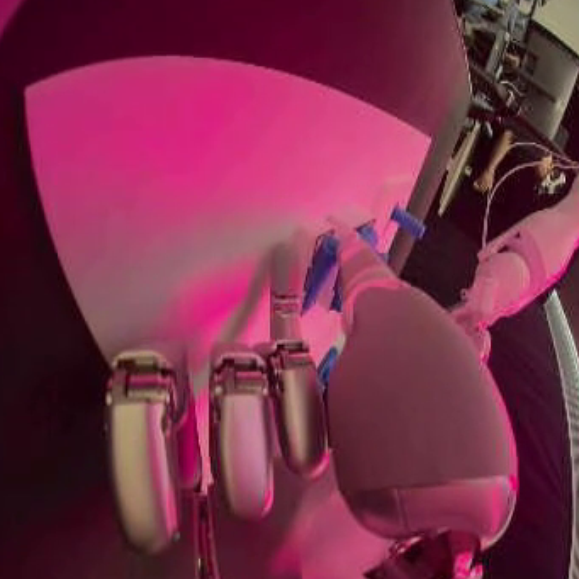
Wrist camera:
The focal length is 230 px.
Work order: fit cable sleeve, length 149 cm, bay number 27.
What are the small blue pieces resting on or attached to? The pink-lit pale panel
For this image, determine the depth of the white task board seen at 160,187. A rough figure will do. Around 7 cm.
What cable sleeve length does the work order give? 149 cm
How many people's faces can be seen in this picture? There are no faces visible in the picture.
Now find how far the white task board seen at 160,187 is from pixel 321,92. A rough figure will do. approx 8 cm
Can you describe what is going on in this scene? A robotic hand with jointed metallic fingers is reaching over a pale panel bathed in bright pink light. Several small blue pieces are near the fingertips, and a second robotic arm appears on the right. A cluttered area with cables is visible in the upper right background.
